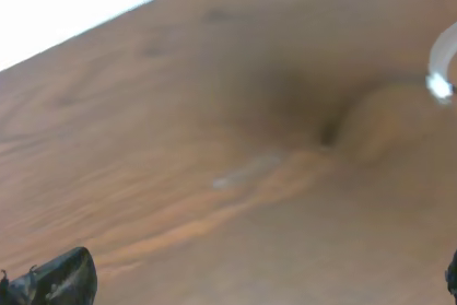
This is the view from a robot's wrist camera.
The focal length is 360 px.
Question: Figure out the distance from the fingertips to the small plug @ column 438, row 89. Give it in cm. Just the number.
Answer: 36.8

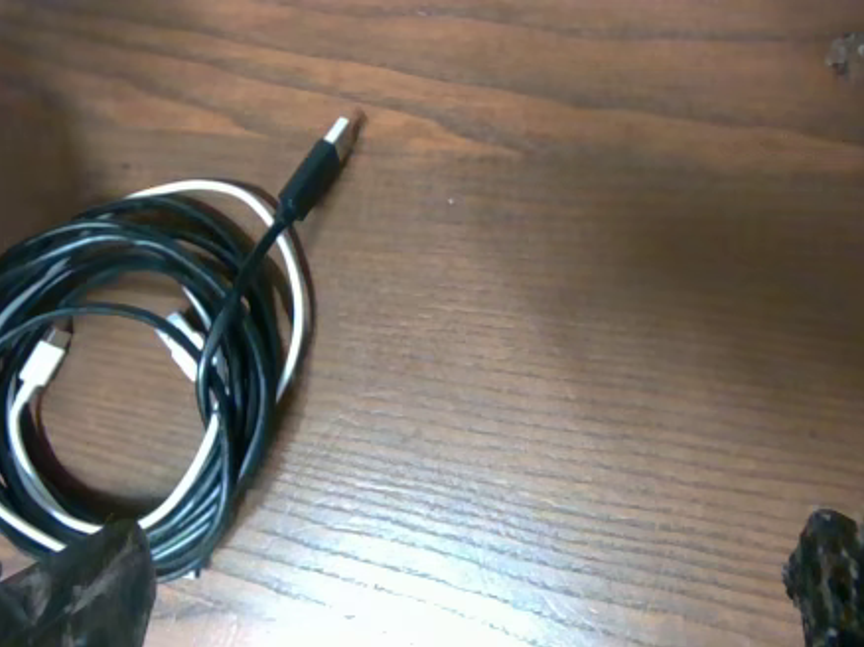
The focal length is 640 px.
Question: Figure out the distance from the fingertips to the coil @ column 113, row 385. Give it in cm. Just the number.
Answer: 21.4

